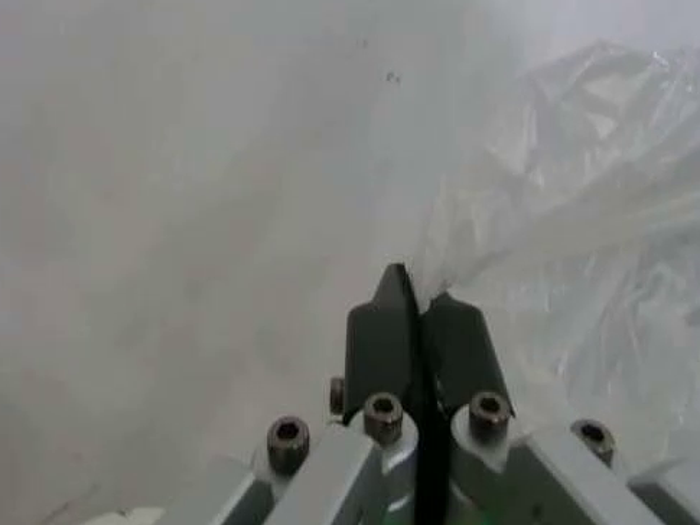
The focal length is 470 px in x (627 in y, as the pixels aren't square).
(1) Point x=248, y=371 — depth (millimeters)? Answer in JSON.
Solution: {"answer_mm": 456}
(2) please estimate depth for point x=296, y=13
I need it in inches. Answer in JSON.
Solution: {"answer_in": 13.3}
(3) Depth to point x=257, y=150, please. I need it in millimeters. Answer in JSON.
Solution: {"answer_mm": 364}
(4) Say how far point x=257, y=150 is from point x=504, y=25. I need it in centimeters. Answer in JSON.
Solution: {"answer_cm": 25.6}
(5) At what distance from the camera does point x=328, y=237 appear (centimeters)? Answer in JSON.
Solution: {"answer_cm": 44.0}
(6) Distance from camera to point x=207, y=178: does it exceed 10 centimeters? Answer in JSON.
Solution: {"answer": true}
